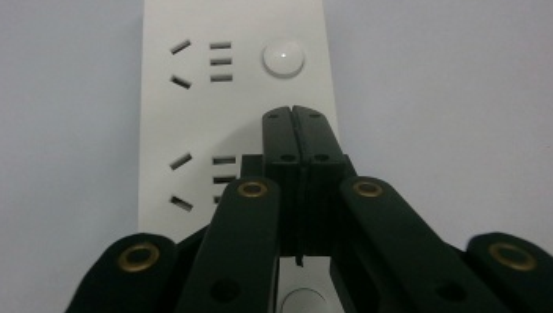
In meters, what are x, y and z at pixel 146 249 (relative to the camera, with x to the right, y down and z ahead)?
(-0.024, 0.017, 0.062)

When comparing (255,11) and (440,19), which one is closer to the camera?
(255,11)

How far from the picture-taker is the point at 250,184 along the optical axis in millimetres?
77

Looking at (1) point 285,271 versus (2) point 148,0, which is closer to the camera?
(1) point 285,271

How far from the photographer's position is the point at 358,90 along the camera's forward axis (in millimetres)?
154

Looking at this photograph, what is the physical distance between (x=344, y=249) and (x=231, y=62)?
0.079 metres

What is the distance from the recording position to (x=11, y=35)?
0.511 ft

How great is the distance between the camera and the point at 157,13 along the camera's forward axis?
12.7 centimetres

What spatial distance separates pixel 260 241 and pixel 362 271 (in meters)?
0.022

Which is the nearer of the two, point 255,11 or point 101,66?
point 255,11

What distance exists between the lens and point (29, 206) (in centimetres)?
13.8

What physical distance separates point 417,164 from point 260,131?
0.073 m

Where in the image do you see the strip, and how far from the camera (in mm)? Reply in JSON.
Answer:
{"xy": [201, 96], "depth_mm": 120}

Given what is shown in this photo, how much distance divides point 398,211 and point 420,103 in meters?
0.099

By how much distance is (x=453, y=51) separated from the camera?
0.159m

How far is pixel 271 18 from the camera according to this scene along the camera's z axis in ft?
0.420

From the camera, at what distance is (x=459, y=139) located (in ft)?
0.491

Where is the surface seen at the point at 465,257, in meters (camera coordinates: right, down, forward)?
(0.034, 0.018, 0.063)
